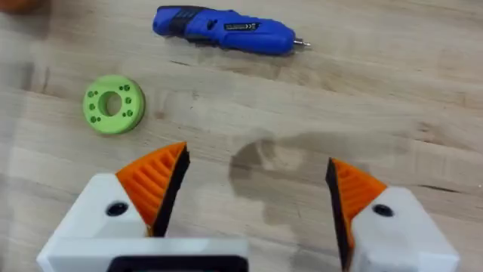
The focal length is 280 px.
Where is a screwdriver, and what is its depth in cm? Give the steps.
Location: (225, 30)
Endpoints: (154, 17), (301, 41)
Size in the image = sqrt((301 - 154)^2 + (41 - 17)^2) = 149 px
True size ≈ 21.6 cm
Depth = focal length * true size / size in the image = 280 * 21.6 / 149 = 40.6 cm
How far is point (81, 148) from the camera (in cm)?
43.3
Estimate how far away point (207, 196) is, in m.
0.407
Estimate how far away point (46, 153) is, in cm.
43.8
